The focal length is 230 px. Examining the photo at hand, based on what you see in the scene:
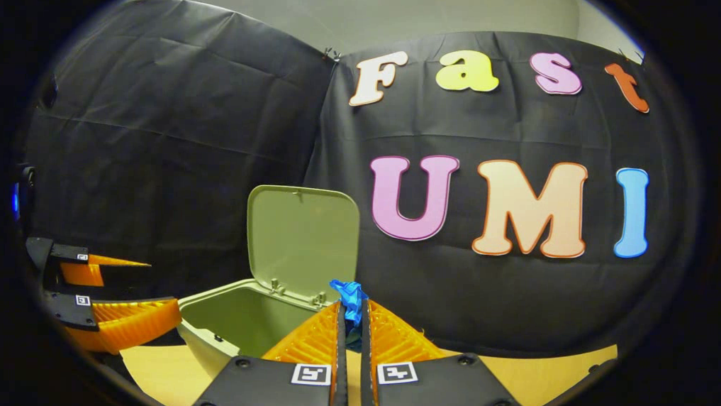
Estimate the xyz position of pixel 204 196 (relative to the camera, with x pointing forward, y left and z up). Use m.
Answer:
(0.775, 0.613, 0.037)

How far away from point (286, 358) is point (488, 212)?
0.671m

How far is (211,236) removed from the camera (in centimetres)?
80.1

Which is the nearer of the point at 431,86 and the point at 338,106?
the point at 431,86

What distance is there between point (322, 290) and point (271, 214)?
5.55 inches

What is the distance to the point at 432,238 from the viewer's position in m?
0.695

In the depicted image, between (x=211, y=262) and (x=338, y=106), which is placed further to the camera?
(x=338, y=106)

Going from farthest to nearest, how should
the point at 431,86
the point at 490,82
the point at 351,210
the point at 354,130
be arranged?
the point at 354,130
the point at 431,86
the point at 490,82
the point at 351,210

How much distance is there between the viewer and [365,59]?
1.053 metres

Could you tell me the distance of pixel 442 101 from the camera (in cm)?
75.6

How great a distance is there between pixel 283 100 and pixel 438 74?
70.4cm

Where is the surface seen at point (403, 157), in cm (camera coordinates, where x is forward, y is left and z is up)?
(80.4, -15.1, 18.2)

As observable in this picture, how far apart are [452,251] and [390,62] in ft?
3.269

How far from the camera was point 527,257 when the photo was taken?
1.683 ft

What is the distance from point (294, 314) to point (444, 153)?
67.3cm

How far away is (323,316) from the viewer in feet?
0.381

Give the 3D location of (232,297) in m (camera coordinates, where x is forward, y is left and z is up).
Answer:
(0.270, 0.180, -0.149)

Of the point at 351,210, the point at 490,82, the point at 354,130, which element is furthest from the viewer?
the point at 354,130

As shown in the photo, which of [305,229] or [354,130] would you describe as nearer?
[305,229]

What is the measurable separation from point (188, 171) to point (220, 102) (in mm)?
351

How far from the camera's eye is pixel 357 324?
113 mm

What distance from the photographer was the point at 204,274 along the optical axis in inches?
30.62

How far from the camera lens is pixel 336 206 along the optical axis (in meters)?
0.288
